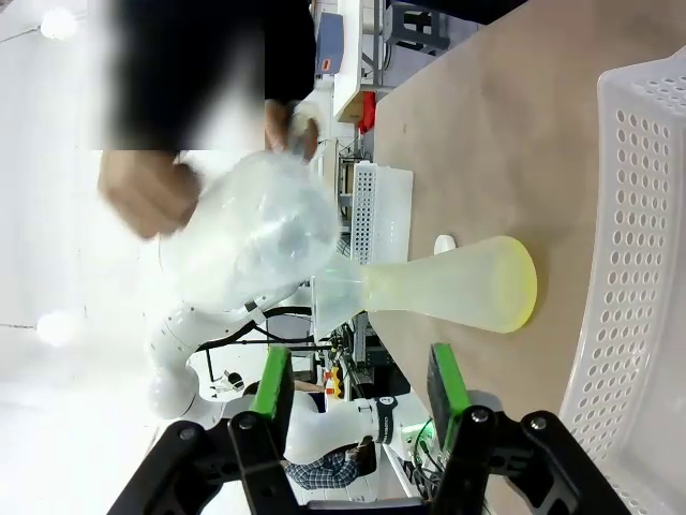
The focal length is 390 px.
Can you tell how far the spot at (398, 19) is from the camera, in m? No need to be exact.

2.17

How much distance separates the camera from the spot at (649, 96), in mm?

163

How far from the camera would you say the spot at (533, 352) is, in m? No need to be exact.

0.36

